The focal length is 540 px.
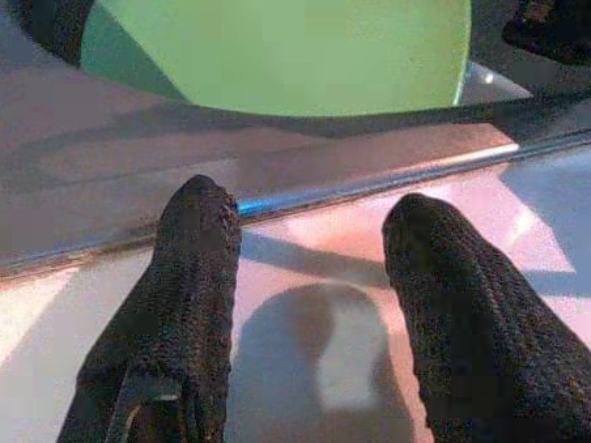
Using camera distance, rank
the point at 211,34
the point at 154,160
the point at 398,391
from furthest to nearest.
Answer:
the point at 211,34 > the point at 154,160 > the point at 398,391

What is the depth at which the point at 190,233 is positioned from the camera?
83 millimetres

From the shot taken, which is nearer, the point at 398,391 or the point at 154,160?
the point at 398,391

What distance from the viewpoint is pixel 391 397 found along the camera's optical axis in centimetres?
11.2

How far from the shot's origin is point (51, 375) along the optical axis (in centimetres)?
9.9

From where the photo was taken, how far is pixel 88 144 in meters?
0.143

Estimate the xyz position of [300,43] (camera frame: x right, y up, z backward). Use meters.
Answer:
(0.002, 0.081, -0.239)

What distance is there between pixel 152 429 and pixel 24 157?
0.333ft

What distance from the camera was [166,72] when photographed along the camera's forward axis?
0.898ft

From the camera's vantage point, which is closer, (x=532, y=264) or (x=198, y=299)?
(x=198, y=299)

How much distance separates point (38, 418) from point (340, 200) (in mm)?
87

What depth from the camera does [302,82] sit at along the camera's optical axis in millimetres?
236

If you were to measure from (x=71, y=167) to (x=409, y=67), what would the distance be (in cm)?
14.0

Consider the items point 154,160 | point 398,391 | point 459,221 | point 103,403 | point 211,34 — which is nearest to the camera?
point 103,403

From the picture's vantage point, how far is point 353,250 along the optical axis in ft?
0.439

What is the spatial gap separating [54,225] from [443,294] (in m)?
0.086

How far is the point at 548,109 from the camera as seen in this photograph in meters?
0.198

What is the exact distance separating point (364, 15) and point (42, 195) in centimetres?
15.7

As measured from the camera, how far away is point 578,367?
0.207ft

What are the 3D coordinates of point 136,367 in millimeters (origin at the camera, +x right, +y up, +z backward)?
(-18, -17, -61)

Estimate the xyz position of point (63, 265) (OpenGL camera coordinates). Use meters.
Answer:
(-0.050, -0.010, -0.113)

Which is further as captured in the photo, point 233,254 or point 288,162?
point 288,162
